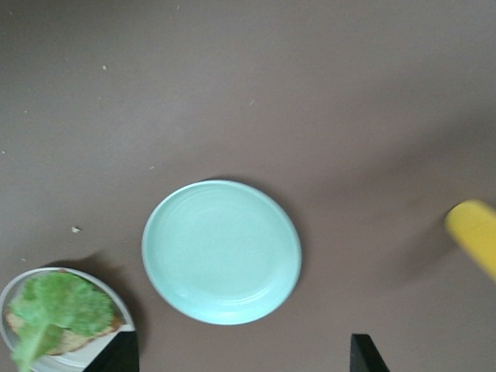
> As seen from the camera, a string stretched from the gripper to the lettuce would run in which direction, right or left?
Left.
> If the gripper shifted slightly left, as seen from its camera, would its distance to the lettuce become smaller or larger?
Smaller.
